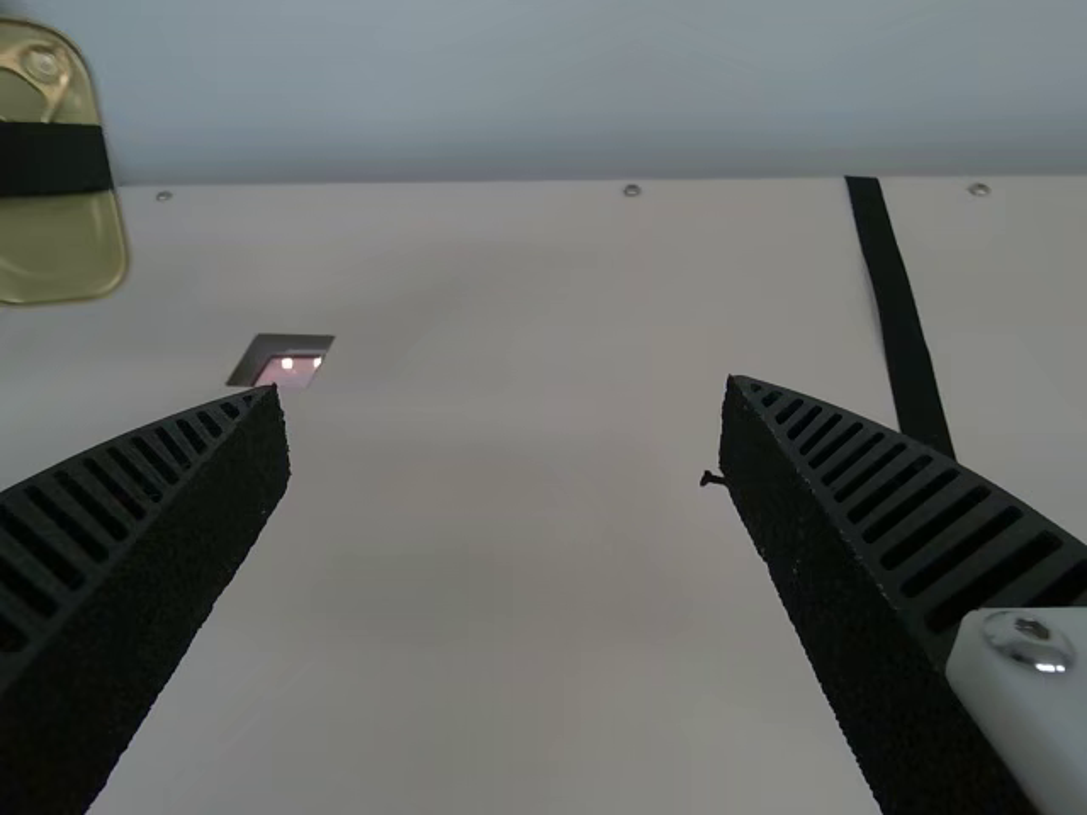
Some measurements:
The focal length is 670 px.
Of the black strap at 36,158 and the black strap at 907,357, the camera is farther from the black strap at 907,357.
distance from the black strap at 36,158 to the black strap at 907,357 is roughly 436 mm
